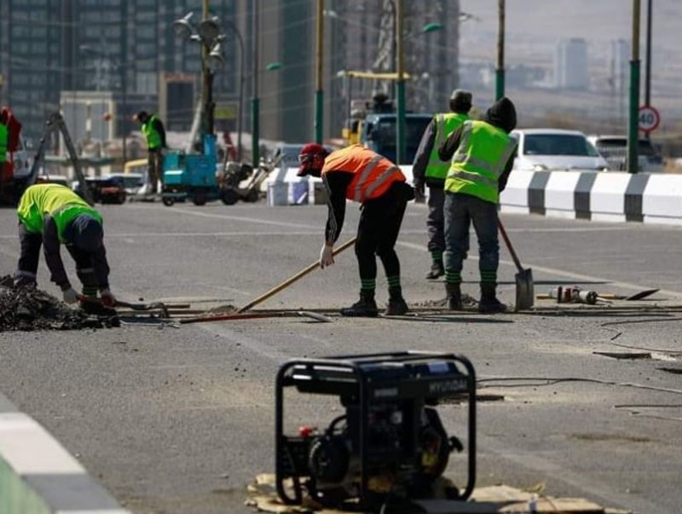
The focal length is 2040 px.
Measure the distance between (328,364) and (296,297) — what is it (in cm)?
1069

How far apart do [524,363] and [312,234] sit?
49.9ft

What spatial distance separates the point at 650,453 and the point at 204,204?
33.5m

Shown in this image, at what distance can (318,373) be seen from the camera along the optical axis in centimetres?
792

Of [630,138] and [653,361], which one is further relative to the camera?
[630,138]

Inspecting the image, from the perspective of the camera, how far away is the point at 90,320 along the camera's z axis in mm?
15094

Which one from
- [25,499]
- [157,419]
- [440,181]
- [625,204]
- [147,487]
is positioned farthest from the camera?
[625,204]

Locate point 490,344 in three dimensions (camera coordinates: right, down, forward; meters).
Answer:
(1.03, 0.60, 14.02)

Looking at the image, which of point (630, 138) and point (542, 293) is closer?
point (542, 293)

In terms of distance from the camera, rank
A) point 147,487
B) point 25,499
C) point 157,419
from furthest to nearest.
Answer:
point 157,419
point 147,487
point 25,499

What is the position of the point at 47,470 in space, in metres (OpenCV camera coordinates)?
(-1.07, 0.78, 7.41)

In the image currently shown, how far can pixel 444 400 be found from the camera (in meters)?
10.5

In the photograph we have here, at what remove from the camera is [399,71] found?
153 feet

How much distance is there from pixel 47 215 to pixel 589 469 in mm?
7819

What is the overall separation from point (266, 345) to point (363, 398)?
250 inches

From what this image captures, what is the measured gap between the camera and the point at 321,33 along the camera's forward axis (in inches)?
2126

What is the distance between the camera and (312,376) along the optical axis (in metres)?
7.94

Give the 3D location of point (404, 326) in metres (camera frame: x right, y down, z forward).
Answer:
(0.48, 0.53, 15.30)

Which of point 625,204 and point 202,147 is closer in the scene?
point 625,204

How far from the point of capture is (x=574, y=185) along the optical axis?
34875 mm

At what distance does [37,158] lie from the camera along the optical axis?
3778 centimetres

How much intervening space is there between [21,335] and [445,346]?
3.06m

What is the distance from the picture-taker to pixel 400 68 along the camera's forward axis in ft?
153
